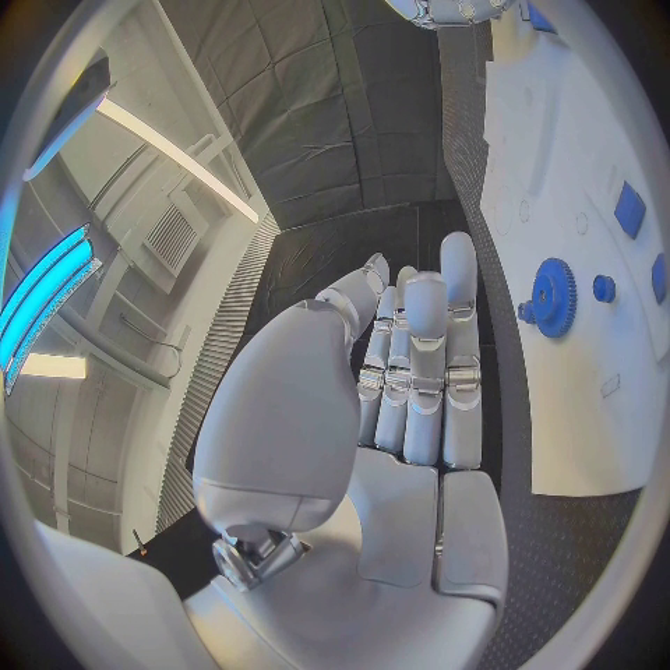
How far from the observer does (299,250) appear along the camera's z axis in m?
1.18

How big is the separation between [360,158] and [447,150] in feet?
1.95

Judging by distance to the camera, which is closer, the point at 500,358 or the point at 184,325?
the point at 500,358

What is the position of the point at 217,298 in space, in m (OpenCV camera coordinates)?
(-0.985, -0.250, 1.343)

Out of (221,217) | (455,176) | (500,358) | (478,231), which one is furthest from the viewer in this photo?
(221,217)

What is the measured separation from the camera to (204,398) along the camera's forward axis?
0.98 m

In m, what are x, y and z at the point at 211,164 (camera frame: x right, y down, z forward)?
(-1.600, -1.750, 1.691)

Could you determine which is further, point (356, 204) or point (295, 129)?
point (356, 204)

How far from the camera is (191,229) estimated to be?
4.925ft

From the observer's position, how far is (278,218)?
50.92 inches

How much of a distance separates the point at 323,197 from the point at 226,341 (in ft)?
3.22

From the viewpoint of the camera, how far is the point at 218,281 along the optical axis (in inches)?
57.14

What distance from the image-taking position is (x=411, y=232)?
35.59 inches

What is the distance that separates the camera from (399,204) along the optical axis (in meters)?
1.03

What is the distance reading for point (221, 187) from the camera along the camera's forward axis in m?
1.23

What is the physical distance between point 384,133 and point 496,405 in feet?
3.64

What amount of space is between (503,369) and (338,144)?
1.11 meters

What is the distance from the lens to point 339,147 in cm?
84.8

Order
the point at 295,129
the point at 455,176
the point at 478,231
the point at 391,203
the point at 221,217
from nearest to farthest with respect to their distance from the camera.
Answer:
the point at 478,231 → the point at 455,176 → the point at 295,129 → the point at 391,203 → the point at 221,217

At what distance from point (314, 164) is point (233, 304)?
927 mm

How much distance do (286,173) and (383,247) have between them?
73.5 centimetres

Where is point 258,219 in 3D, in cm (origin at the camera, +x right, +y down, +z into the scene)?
(-79.6, -94.3, 167.3)

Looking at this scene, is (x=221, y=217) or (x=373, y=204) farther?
(x=221, y=217)
